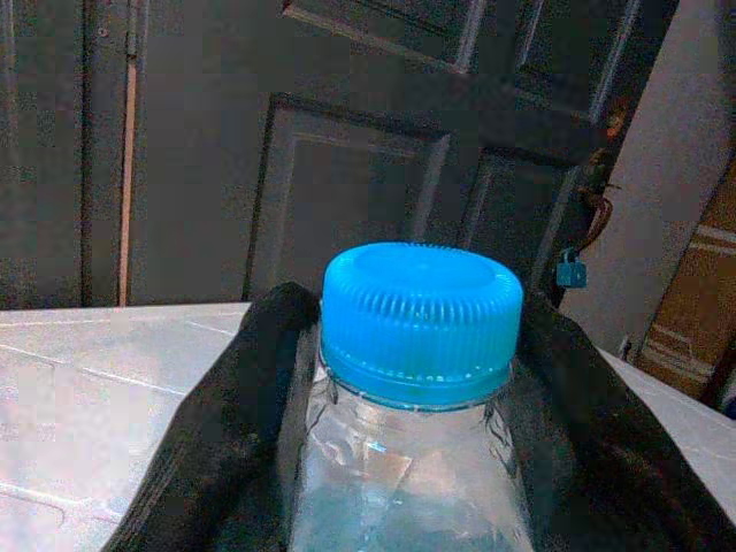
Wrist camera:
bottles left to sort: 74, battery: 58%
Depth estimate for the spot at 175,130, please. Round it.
That's 16 inches.
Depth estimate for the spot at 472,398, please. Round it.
Maybe 3 inches.
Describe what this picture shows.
Two black gripper fingers are around a clear bottle with a blue lid, above a pale surface and in front of a dark panelled door.
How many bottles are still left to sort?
There are 74 bottles left to sort.
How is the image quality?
Grainy and rather dim.
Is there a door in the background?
Yes, there is a dark panelled door in the background.
